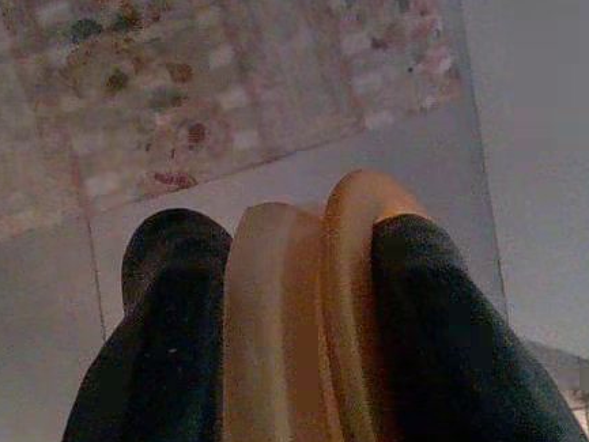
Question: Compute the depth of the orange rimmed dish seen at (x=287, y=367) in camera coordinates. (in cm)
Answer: 6.8 centimeters

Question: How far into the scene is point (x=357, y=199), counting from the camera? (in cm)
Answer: 9.2 centimeters

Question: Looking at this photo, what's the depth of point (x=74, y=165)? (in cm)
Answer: 63.6 centimeters

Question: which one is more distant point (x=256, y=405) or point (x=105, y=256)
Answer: point (x=105, y=256)

